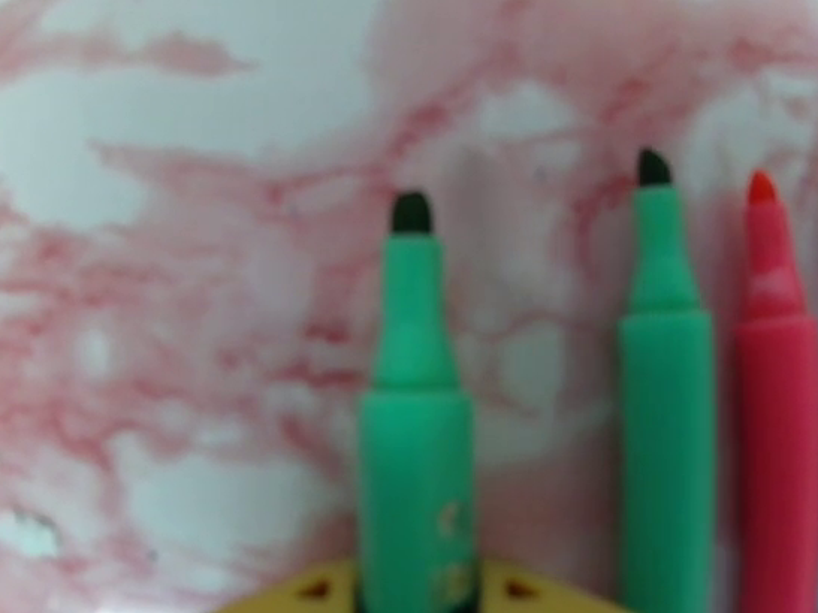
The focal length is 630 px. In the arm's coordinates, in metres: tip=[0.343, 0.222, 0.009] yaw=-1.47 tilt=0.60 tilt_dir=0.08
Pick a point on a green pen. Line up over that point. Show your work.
Green pen: pixel (413, 452)
Going straight down, the gripper lands at: (442, 596)
Offset right in the picture ≈ -0.003 m
Offset up in the picture ≈ 0.026 m
Picture right, in the arm's axes = (cos(yaw), sin(yaw)) = (cos(-1.47), sin(-1.47)) = (0.101, -0.995)
Picture up, in the arm's axes = (-sin(yaw), cos(yaw)) = (0.995, 0.101)
Move = offset right × picture right + offset up × picture up = -0.003 × (0.101, -0.995) + 0.026 × (0.995, 0.101) = (0.026, 0.006) m
Target = tip + move = (0.343, 0.222) + (0.026, 0.006) = (0.369, 0.228) m
Length of the move = √(0.026² + 0.006²) = 0.027 m
Lined up before moving (within 0.02 m)? 0.027 ≥ 0.02, so no
